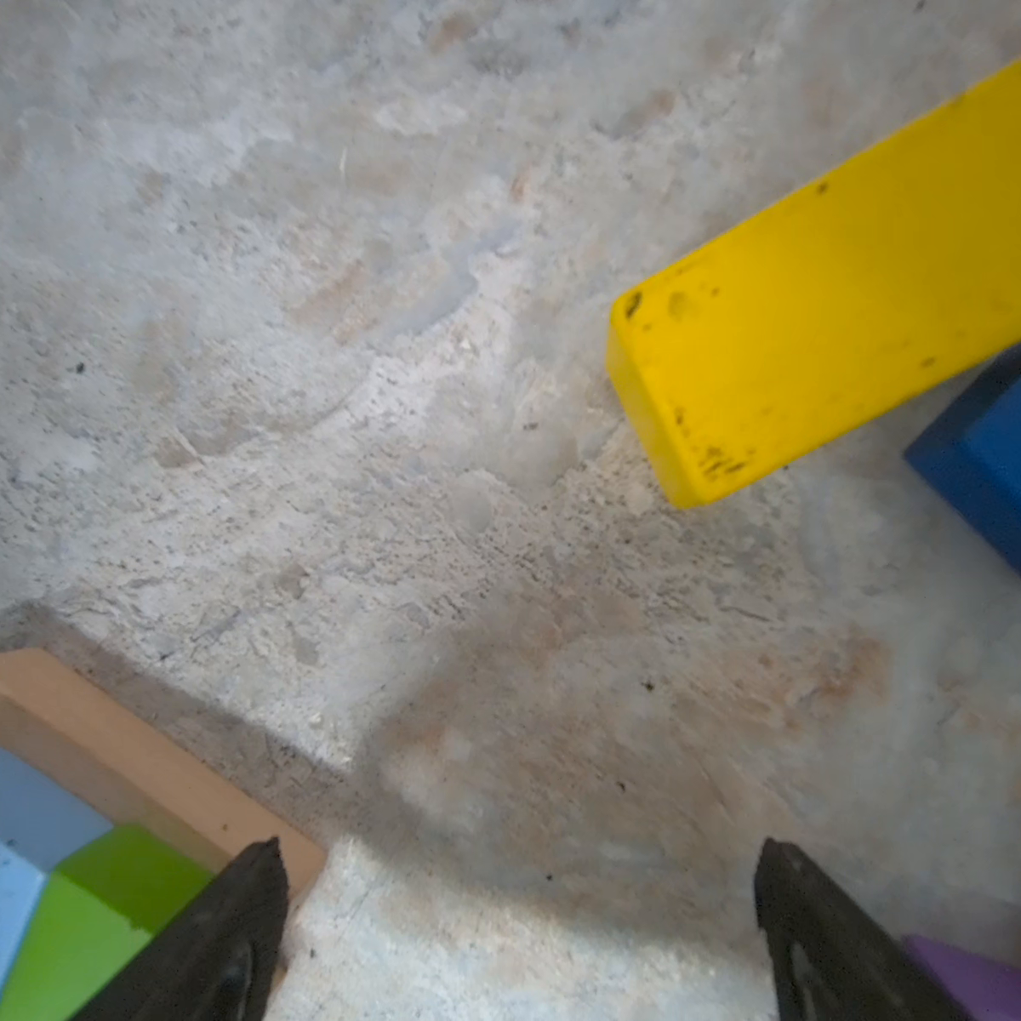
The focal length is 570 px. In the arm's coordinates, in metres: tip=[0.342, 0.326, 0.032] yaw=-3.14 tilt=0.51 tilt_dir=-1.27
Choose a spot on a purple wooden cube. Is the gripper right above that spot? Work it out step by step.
Purple wooden cube: pixel (997, 990)
Where the gripper would land: (522, 838)
Gap right in the image ≈ 0.077 m
Gap up in the image ≈ -0.015 m
Image right, in the arm's axes = (cos(yaw), sin(yaw)) = (cos(-3.14), sin(-3.14)) = (-1.000, -0.002)
Image up, in the arm's axes = (-sin(yaw), cos(yaw)) = (0.002, -1.000)
Move = gap right × image right + gap up × image up = 0.077 × (-1.000, -0.002) + (-0.015) × (0.002, -1.000) = (-0.077, 0.015) m
Target = tip + move = (0.342, 0.326) + (-0.077, 0.015) = (0.265, 0.341) m
Length of the move = √((-0.077)² + 0.015²) = 0.078 m
Lined up (within 0.02 m)? 0.078 ≥ 0.02, so no
